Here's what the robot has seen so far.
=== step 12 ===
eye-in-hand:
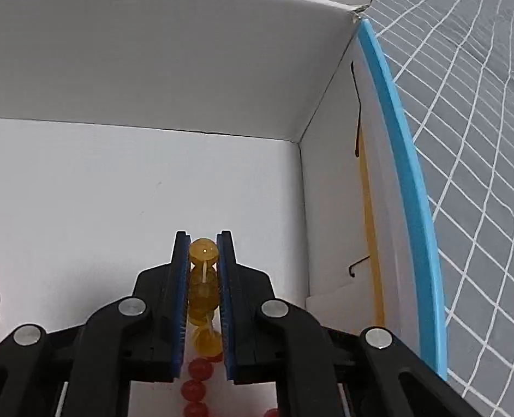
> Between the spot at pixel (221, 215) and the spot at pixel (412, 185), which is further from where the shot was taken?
The spot at pixel (221, 215).
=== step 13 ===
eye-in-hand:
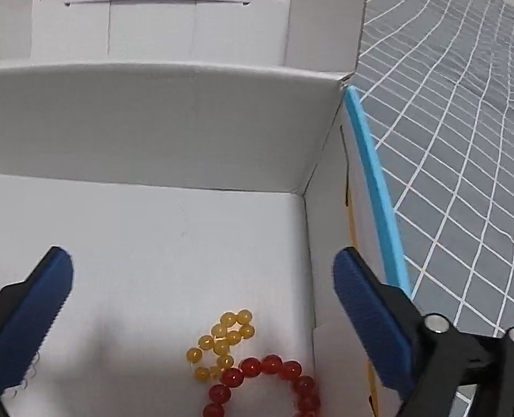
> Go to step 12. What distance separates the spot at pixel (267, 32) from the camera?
6 inches.
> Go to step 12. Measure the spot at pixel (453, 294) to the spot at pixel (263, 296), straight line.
8 inches.
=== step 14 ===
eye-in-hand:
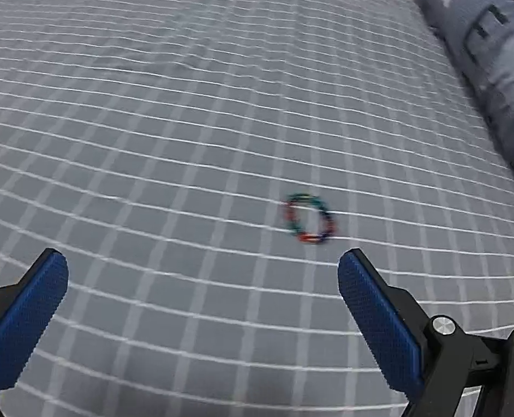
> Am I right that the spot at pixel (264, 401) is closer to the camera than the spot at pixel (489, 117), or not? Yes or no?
Yes.
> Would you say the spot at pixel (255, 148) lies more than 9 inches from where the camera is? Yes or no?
Yes.
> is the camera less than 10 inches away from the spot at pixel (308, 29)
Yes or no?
No.
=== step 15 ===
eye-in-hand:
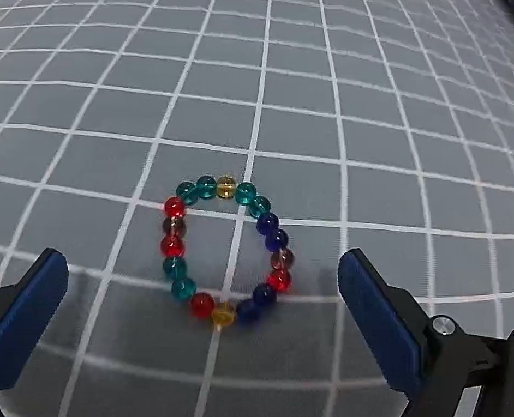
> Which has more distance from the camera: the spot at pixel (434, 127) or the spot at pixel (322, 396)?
The spot at pixel (434, 127).
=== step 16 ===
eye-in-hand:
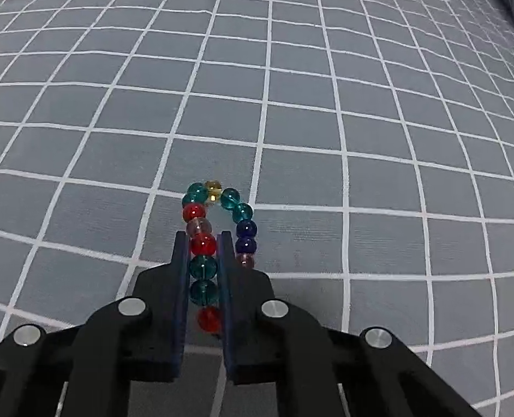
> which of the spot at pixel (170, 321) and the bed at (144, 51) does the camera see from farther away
The bed at (144, 51).
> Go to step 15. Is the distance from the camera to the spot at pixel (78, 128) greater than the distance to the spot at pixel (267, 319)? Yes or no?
Yes.
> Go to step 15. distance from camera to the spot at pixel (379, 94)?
8 inches.
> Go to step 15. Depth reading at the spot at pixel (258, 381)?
5 inches.
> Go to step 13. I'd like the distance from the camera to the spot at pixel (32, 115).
8 inches.
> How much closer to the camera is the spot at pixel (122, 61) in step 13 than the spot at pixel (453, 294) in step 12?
2 inches.
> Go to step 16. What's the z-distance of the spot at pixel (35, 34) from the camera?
8 inches.
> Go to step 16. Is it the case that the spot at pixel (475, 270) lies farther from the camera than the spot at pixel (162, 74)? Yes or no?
No.
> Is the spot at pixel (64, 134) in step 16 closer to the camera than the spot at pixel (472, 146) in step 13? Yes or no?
Yes.
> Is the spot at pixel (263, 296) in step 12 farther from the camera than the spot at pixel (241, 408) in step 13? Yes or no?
No.
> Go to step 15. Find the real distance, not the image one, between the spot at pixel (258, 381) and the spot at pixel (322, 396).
1 inch.
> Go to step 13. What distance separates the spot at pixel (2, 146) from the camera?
8 inches.
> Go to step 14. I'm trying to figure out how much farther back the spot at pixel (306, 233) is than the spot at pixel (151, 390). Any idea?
5 inches.
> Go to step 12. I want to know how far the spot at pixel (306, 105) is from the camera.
8 inches.
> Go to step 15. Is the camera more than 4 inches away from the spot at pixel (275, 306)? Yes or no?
Yes.
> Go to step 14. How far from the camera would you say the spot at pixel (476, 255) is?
15 inches.
